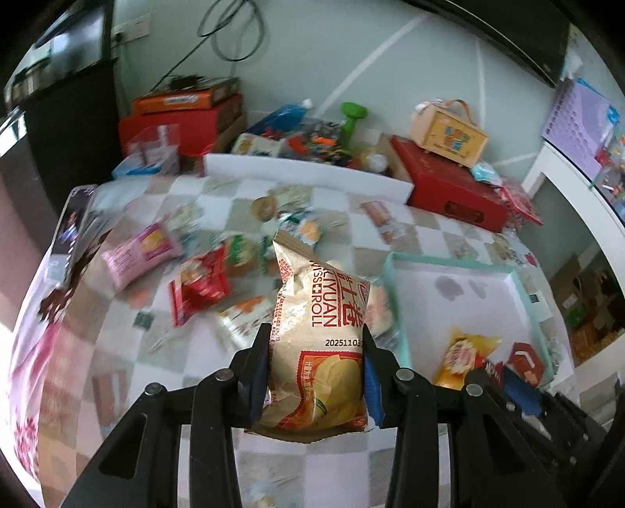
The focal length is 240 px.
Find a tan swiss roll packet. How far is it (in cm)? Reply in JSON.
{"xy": [313, 401], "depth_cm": 8.6}
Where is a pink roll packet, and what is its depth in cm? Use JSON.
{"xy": [155, 245], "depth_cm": 24.6}
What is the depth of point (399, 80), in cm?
47.7
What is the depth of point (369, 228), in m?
0.36
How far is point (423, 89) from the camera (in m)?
0.48
